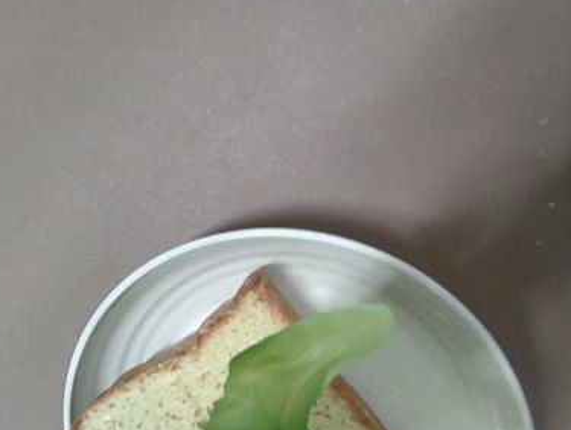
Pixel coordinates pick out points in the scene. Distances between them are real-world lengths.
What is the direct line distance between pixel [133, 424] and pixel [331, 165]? 0.129 metres.
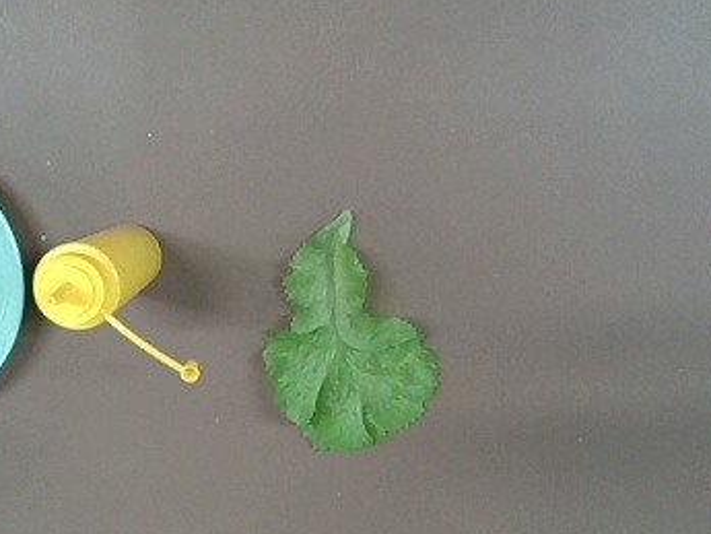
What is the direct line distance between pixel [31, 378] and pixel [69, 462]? 0.070 metres.
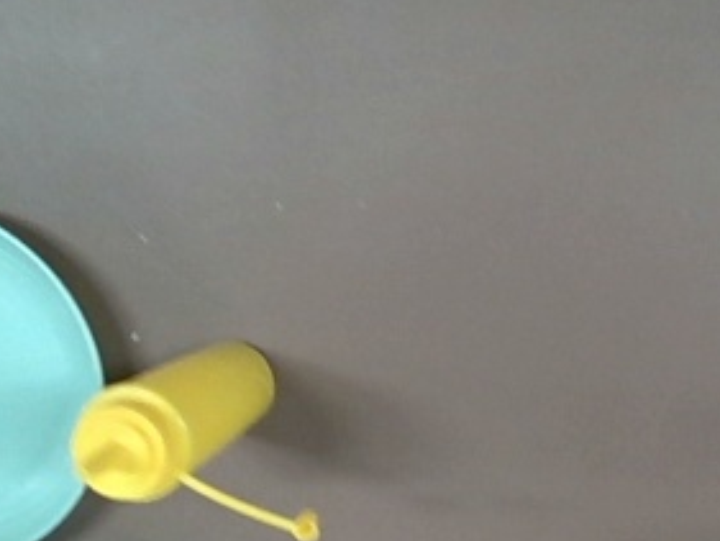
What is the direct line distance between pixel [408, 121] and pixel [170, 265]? 0.145 metres.
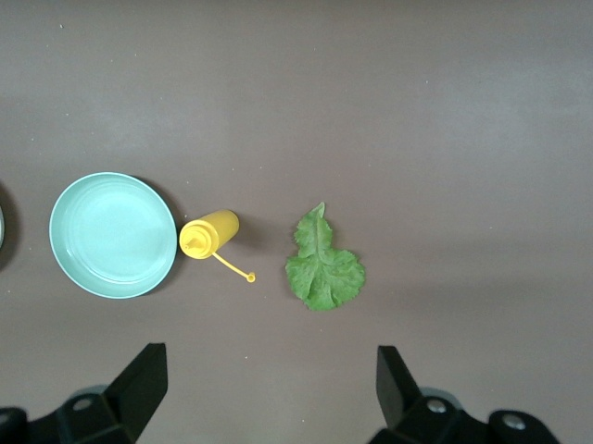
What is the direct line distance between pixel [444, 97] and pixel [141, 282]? 0.542 metres.
